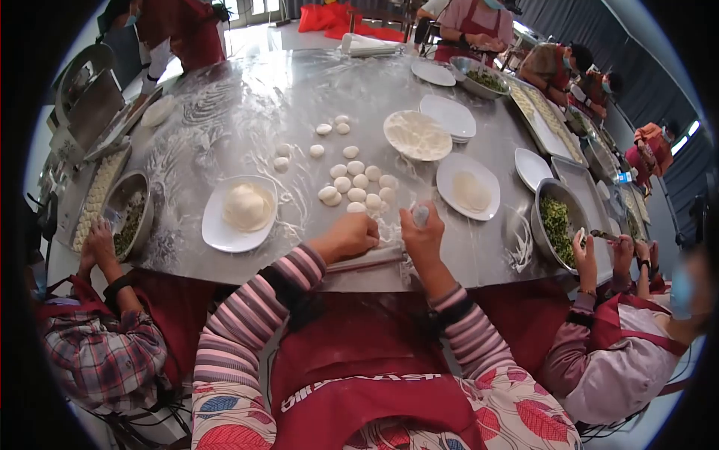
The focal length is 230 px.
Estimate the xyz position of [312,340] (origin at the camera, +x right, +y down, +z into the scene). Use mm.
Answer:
(-108, 207, 372)

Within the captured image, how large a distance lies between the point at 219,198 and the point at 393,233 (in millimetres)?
400

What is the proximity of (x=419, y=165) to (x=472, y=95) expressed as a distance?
52.8 centimetres

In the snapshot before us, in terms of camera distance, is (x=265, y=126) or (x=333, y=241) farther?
(x=265, y=126)

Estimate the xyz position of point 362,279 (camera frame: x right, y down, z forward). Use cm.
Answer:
(-1.6, 10.2, 43.8)

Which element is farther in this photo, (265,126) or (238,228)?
(265,126)

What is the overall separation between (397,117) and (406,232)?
337mm

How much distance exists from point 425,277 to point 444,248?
4.86 inches

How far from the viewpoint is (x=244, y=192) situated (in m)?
0.450

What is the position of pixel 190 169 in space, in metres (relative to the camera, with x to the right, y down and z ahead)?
(-0.497, -0.156, 0.473)

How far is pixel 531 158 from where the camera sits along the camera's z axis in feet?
2.036

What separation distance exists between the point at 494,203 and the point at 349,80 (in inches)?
24.01

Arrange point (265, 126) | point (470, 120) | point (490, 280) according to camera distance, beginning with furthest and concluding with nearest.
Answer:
point (470, 120)
point (265, 126)
point (490, 280)

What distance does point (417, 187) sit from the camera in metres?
0.528

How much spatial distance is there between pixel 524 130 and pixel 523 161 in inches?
11.26

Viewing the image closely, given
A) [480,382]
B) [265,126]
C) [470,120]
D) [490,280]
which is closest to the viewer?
[480,382]

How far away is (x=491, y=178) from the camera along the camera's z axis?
56.1 cm

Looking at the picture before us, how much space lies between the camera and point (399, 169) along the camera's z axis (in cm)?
54.2

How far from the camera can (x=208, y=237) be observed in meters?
0.397

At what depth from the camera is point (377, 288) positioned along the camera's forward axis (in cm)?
44.2

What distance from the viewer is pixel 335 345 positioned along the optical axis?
37.0cm

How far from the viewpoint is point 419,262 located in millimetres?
374
